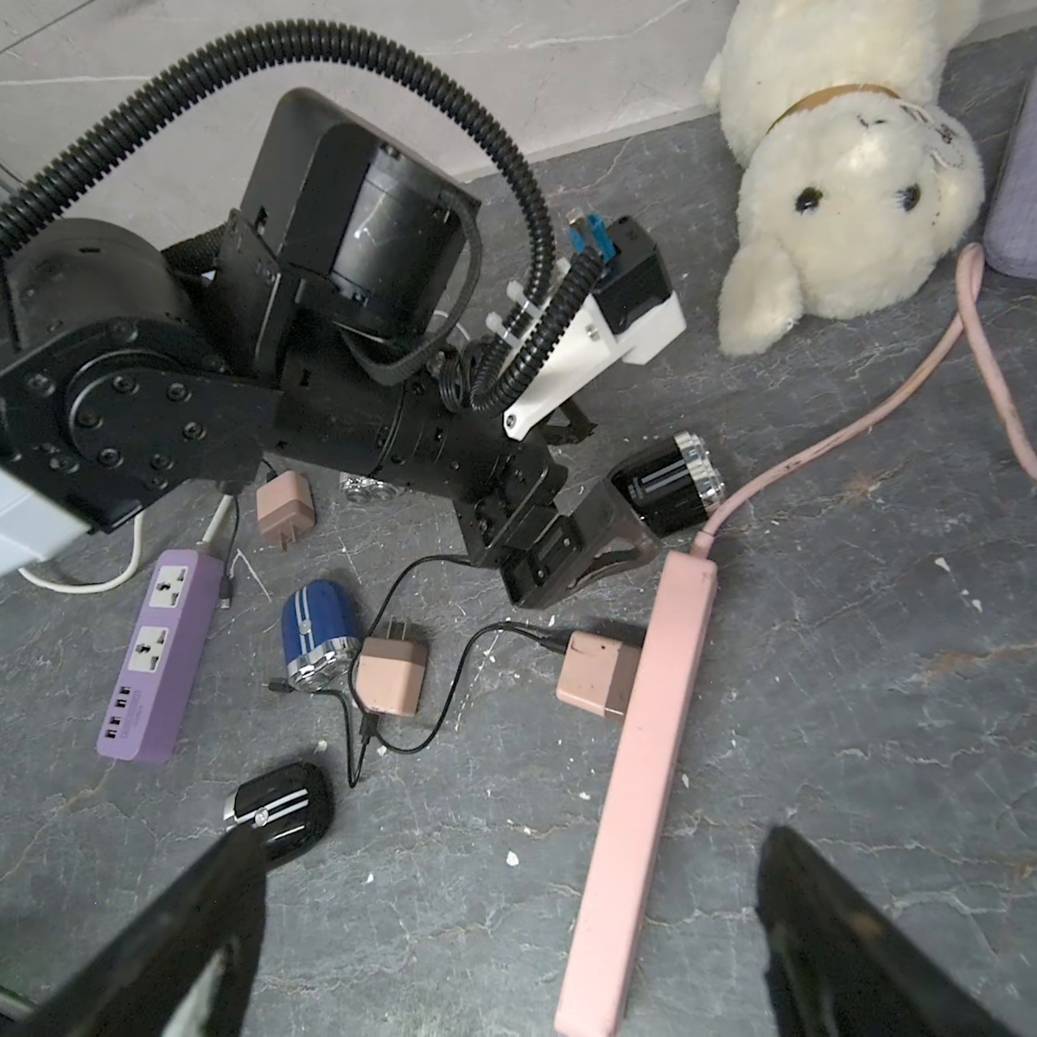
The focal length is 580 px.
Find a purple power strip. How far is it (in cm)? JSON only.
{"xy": [182, 595], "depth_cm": 47.8}
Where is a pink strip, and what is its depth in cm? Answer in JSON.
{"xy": [644, 768], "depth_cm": 29.8}
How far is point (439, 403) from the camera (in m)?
0.234
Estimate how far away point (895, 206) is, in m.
0.327
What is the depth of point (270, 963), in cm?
37.4
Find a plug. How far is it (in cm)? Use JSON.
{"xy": [390, 675], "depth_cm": 38.7}
